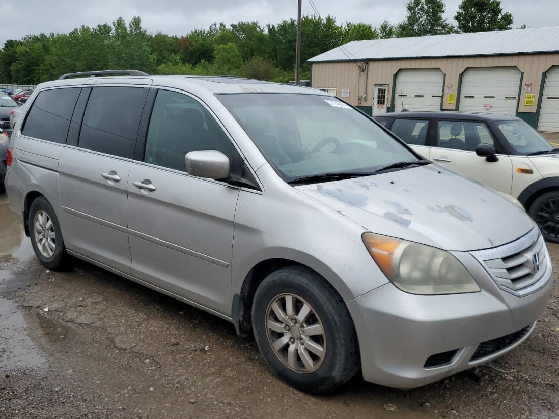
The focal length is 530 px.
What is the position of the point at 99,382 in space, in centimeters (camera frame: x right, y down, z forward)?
(-109, 104, 315)

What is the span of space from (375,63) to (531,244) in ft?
95.3

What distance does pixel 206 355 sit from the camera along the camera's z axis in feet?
11.5

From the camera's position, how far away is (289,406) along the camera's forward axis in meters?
2.93

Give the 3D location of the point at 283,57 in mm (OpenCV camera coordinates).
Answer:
(508, -20858, 73004)

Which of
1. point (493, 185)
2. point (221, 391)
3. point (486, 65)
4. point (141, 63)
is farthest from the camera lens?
point (141, 63)

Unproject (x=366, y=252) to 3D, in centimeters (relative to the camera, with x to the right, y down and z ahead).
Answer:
(43, 21, 264)

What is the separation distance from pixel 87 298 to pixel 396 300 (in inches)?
115

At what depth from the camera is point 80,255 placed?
4524mm

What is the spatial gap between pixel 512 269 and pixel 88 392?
8.09ft

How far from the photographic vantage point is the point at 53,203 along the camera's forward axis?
4.64m

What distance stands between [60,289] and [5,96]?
54.9ft

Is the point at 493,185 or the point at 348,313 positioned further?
the point at 493,185

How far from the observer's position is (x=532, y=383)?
10.4ft

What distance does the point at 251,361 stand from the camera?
135 inches

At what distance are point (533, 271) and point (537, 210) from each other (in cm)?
388

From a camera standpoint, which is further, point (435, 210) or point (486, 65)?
point (486, 65)

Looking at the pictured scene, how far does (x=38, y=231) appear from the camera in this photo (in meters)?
5.01

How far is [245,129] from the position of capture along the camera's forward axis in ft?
11.0

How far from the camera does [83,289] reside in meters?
4.65

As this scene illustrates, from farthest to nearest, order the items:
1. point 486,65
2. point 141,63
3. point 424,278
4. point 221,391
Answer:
point 141,63 > point 486,65 > point 221,391 > point 424,278

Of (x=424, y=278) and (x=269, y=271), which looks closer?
(x=424, y=278)

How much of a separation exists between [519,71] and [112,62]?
50795 millimetres
